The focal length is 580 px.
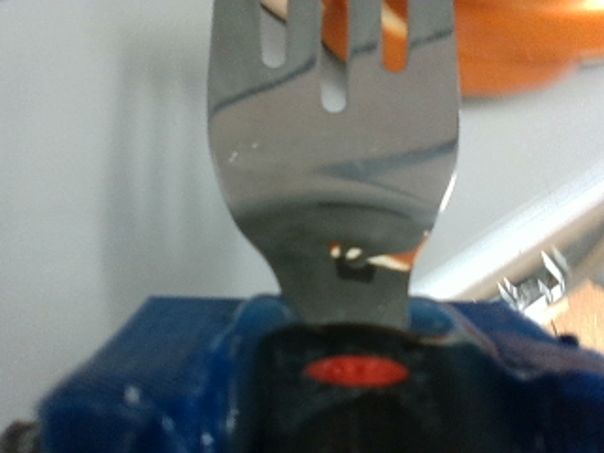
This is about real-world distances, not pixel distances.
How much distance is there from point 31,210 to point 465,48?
14.5 centimetres

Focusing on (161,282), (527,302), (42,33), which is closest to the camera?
(161,282)

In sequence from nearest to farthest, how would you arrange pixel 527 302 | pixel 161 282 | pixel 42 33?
1. pixel 161 282
2. pixel 42 33
3. pixel 527 302

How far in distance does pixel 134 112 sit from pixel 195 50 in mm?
34

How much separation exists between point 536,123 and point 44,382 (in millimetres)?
188

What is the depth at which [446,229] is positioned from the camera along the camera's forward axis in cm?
19.6

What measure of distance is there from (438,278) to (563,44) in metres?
0.083

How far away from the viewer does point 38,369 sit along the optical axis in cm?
16.3

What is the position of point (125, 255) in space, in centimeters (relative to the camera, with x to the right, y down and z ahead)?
(-5.7, 0.9, 17.8)

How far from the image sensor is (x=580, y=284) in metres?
0.336

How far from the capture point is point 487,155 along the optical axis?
0.210 metres

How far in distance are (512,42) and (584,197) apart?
0.068 metres

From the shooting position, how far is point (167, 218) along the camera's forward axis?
0.185 m

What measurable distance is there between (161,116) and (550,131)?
14.3 cm

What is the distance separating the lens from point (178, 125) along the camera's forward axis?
0.654 feet

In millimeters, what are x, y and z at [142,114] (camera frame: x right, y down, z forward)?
(-58, -38, 199)

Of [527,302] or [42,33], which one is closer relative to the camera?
[42,33]

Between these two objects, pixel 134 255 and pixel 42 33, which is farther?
pixel 42 33

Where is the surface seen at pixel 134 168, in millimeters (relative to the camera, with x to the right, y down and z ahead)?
(-58, -19, 191)

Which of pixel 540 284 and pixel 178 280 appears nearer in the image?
pixel 178 280

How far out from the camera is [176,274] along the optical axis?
17.8 centimetres

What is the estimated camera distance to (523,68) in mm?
193

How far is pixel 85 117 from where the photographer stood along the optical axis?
0.642ft
